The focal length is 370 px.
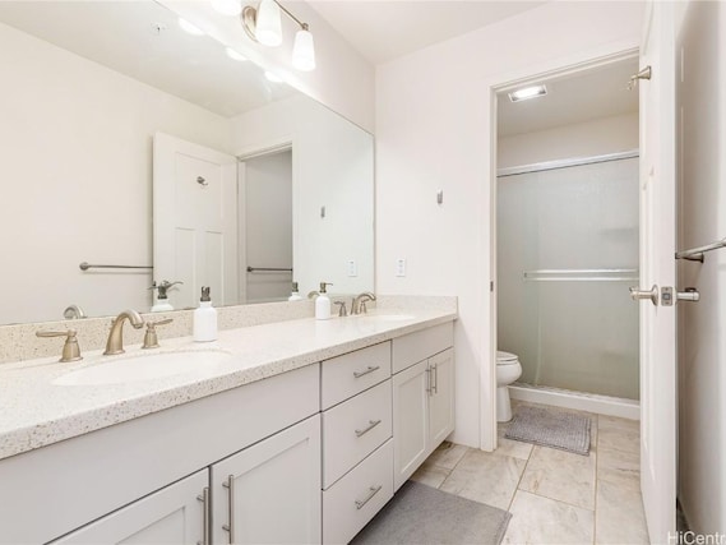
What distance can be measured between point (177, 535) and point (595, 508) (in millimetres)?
1611

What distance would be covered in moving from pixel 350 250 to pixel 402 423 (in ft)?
3.53

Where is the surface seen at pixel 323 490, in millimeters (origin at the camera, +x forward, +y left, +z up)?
(1098, 117, -645)

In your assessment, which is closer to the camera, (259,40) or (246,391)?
(246,391)

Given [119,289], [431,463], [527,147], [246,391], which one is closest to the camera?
[246,391]

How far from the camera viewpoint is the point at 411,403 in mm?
1628

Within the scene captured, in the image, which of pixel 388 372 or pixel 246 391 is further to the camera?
pixel 388 372

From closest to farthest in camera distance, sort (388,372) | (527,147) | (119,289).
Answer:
1. (119,289)
2. (388,372)
3. (527,147)

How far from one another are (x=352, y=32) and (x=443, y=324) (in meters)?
1.71

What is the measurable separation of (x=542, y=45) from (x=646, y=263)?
1.25 metres

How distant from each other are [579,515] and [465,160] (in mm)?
1745

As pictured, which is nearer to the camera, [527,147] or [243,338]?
[243,338]

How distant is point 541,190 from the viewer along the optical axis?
3074 millimetres

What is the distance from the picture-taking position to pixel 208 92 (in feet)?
4.90

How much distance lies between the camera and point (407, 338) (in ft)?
5.26

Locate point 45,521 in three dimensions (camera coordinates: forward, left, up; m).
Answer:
(0.57, 0.48, -0.38)

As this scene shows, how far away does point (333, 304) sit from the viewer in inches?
82.8

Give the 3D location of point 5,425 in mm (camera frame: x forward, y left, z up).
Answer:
(539, 518, -222)

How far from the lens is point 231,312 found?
4.97ft

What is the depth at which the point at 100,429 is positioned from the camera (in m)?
0.62

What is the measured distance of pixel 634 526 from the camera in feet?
4.65

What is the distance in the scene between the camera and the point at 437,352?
1.90 meters

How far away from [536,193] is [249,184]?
7.99ft
